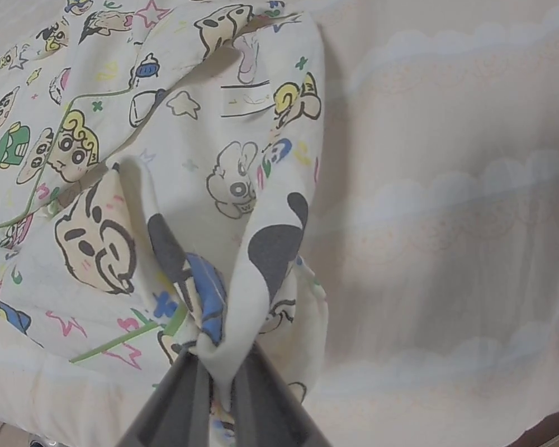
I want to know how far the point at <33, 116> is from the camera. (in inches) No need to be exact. 8 in.
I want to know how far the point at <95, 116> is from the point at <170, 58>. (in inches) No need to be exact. 3 in.
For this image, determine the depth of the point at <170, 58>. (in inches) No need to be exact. 6 in.
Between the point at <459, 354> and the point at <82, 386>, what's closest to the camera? The point at <459, 354>.
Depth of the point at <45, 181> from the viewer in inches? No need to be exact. 6 in.
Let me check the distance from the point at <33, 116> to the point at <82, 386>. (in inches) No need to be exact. 10 in.
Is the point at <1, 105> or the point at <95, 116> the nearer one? The point at <95, 116>.
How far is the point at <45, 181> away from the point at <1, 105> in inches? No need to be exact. 8 in.
